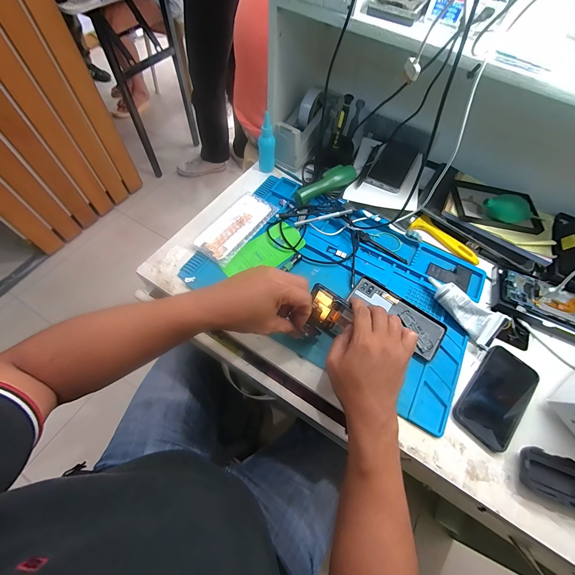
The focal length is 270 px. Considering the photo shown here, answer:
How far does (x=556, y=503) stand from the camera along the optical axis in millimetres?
351

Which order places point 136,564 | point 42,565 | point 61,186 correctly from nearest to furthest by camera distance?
point 42,565, point 136,564, point 61,186

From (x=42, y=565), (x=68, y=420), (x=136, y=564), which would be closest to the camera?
(x=42, y=565)

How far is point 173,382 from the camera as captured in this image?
0.570m

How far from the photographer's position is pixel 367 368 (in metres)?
0.323

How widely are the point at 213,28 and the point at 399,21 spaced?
1074 mm

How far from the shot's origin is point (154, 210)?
158.1 centimetres

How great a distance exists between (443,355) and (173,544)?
416 mm

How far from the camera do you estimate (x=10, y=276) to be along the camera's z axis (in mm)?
1311

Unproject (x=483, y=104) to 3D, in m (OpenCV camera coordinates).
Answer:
(0.427, -0.399, 0.598)

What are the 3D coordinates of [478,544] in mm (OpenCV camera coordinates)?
(576, 773, 824)

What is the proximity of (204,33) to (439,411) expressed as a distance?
1490 millimetres

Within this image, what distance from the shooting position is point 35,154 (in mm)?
1084

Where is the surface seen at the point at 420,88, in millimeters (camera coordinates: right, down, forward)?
(277, -415, 570)

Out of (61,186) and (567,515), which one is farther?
(61,186)

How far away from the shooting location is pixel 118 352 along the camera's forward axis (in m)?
0.328

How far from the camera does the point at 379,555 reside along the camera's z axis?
0.923 feet

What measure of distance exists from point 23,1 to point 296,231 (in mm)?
1170

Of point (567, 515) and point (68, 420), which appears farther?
point (68, 420)

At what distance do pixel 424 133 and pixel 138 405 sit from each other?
32.73 inches

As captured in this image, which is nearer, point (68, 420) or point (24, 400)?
point (24, 400)

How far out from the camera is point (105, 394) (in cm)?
112.6

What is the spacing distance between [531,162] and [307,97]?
51.1 centimetres
